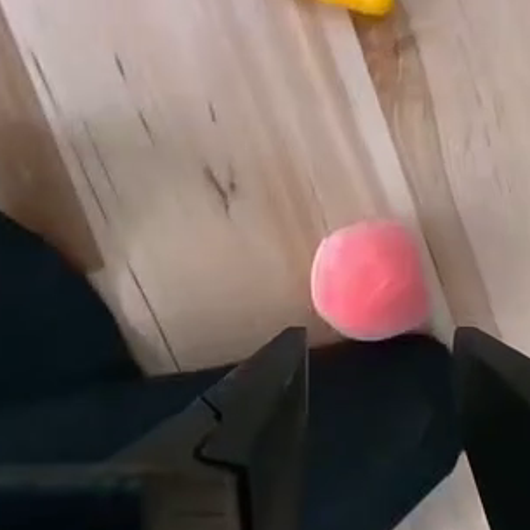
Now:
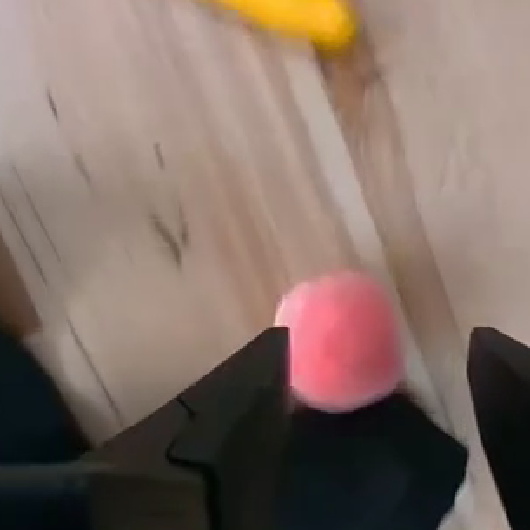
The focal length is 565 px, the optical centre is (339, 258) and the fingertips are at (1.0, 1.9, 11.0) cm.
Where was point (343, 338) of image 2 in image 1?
[374, 279]
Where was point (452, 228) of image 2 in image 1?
[477, 187]
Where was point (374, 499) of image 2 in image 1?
[399, 428]
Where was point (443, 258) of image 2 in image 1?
[468, 212]
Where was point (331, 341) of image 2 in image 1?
[363, 282]
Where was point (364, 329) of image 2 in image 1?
[393, 272]
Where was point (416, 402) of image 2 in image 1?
[440, 344]
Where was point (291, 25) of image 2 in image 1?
out of view
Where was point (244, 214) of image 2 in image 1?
[287, 167]
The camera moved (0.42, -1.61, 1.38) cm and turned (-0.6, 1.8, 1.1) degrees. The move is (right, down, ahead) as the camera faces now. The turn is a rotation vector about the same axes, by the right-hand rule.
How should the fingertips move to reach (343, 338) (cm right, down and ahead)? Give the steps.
In image 1: (374, 279)
Lens distortion: small
Without the rotation = (374, 279) rotated by (0.6, -1.8, -1.1) degrees = (357, 273)
Disparity in y = 273 - 338 = -65 px
Pixels from centre = 273 - 258 = 15 px
Depth = (focal length × move down - pixels from centre × move ahead) / disparity = (565 × (-1.61) - 15 × 1.38) / (-65) = (-909.65 - 20.7) / (-65) = -930.35 / (-65) = 14.3 cm
Right of the camera = (x - centre x) × depth / focal length = (343 - 339) × 14.3 / 565 = 0.1 cm
Down from the camera = (y - centre y) × depth / focal length = (338 - 258) × 14.3 / 565 = 2.0 cm
Offset = (right, down, depth) - fingertips = (0.1, 2.0, 14.3) - (1.0, 1.9, 11.0) = (-0.9, 0.1, 3.3) cm
If I closed now, would that point be between the fingertips? no
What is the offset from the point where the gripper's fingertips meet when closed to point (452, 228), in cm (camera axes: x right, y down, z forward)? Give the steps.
In image 1: (477, 187)
Lens distortion: small
Without the rotation = (477, 187) rotated by (0.6, -1.8, -1.1) degrees = (457, 179)
Disparity in y = 179 - 228 = -49 px
Pixels from centre = 179 - 258 = -79 px
Depth = (focal length × move down - pixels from centre × move ahead) / disparity = (565 × (-1.61) - (-79) × 1.38) / (-49) = (-909.65 - (-109.02)) / (-49) = -800.63 / (-49) = 16.3 cm
Right of the camera = (x - centre x) × depth / focal length = (452 - 339) × 16.3 / 565 = 3.3 cm
Down from the camera = (y - centre y) × depth / focal length = (228 - 258) × 16.3 / 565 = -0.9 cm
Offset = (right, down, depth) - fingertips = (3.3, -0.9, 16.3) - (1.0, 1.9, 11.0) = (2.3, -2.8, 5.3) cm
If I closed now, would that point be between the fingertips? no
